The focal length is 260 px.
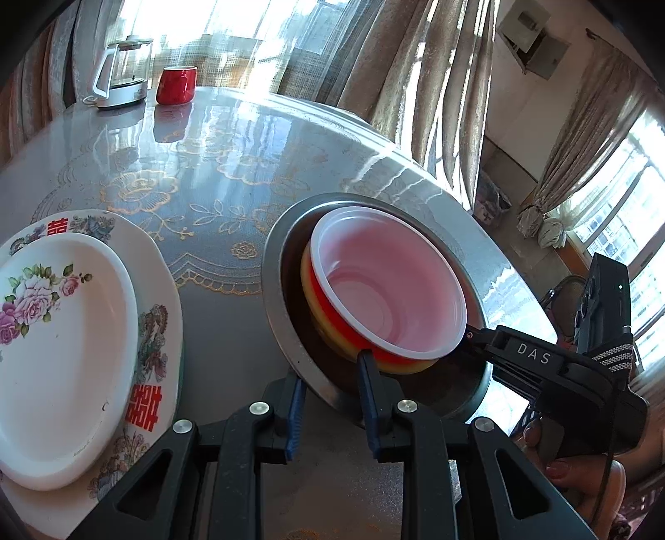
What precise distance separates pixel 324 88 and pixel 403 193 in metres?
0.84

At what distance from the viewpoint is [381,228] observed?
0.20 m

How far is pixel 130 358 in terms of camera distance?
3.23 inches

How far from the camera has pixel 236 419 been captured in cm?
6.6

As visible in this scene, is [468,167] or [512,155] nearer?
[468,167]

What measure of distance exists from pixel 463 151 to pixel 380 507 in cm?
155.1

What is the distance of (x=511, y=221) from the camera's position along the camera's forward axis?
1.72 metres

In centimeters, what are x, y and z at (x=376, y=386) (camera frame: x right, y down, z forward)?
(1.7, 4.3, 8.8)

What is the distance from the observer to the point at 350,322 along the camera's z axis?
0.12 metres

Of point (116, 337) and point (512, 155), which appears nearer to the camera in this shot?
point (116, 337)

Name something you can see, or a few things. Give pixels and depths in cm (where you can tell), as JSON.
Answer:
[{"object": "red bowl", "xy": [333, 320], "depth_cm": 12.4}, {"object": "white bowl", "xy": [387, 283], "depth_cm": 20.1}, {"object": "steel bowl", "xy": [277, 299], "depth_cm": 12.2}, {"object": "red cup", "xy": [176, 85]}, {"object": "larger patterned plate", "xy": [159, 333], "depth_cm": 9.8}, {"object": "yellow bowl", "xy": [309, 287], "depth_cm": 13.3}]

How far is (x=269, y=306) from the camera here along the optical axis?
0.12 metres

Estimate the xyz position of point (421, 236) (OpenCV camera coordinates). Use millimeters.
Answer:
(71, -28, 196)

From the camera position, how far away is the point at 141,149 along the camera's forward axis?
0.25 m

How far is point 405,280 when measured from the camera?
0.653 feet

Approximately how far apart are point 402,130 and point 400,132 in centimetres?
1.4

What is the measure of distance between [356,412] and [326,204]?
146 millimetres

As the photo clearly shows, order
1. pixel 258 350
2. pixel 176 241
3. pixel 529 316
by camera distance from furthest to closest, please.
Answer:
pixel 529 316, pixel 176 241, pixel 258 350
